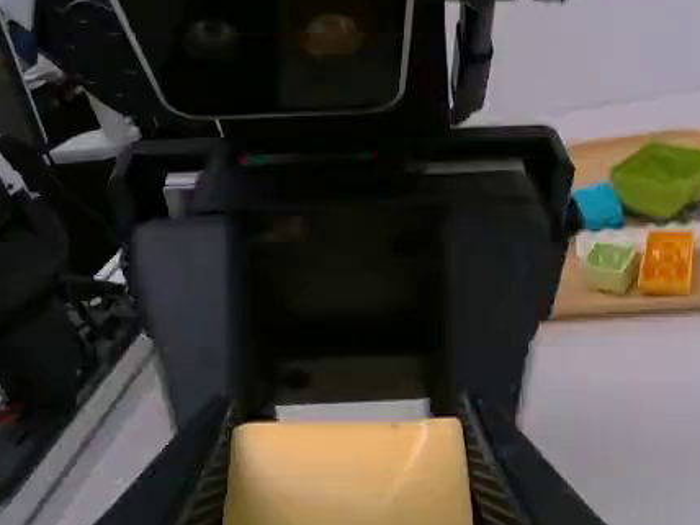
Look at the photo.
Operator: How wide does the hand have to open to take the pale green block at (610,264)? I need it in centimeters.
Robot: Around 3.7 centimeters, I'd say.
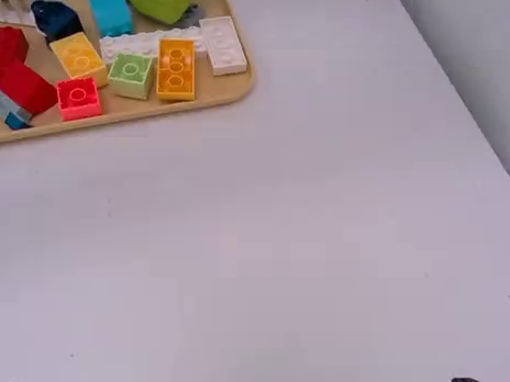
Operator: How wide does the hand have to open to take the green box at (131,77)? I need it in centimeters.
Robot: Around 3.7 centimeters, I'd say.
